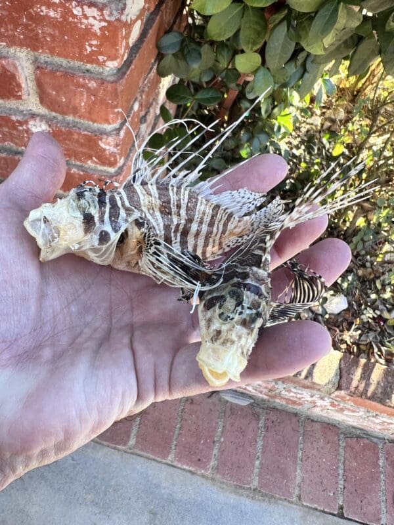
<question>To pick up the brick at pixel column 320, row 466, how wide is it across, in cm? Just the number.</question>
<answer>6.4</answer>
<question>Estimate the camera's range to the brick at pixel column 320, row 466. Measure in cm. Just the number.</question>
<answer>128.4</answer>
